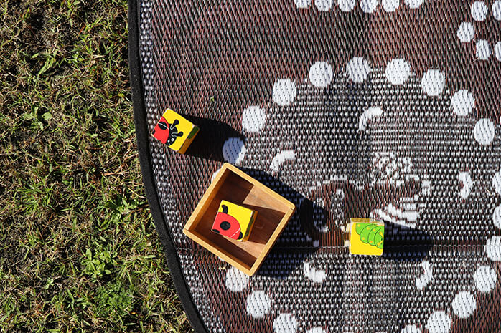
What depth does the camera see the wooden tray @ (x=247, y=198) at? (in centimetres) Answer in JSON.

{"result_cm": 94.6}

What distance is the yellow wooden block with bee @ (x=175, y=131) from the camera at? (in centimetres) Answer in JSON.

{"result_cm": 91.8}

So how far is the wooden tray @ (x=247, y=198) from the yellow wooden block with bee @ (x=175, y=131)? (in centimetres) Answer in JSON.

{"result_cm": 14.2}

What's the camera depth reading for pixel (x=234, y=155)? (in centimetres) Answer in JSON.

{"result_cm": 94.8}

